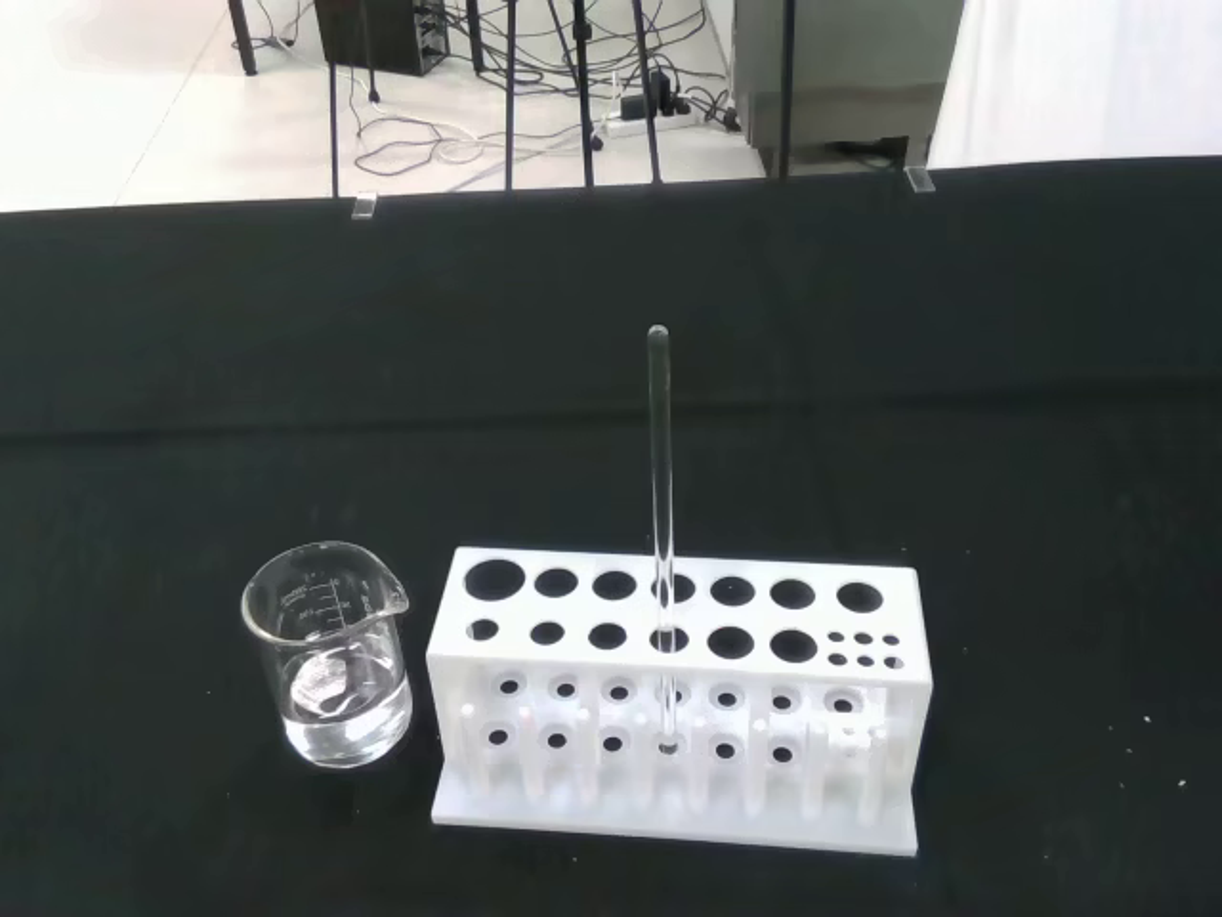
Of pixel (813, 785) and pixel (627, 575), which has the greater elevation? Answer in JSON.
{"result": "pixel (627, 575)"}
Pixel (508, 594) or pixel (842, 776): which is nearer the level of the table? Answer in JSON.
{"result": "pixel (842, 776)"}
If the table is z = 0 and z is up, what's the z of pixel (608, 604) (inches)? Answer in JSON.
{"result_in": 3.4}
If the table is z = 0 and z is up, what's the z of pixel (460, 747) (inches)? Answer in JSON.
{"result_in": 1.3}
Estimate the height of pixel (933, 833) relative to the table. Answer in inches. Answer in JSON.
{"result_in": 0.0}
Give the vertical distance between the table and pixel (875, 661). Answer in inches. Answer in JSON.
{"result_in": 3.4}
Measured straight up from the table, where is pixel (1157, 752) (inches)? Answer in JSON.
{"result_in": 0.0}
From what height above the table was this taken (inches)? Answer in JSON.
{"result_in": 19.8}
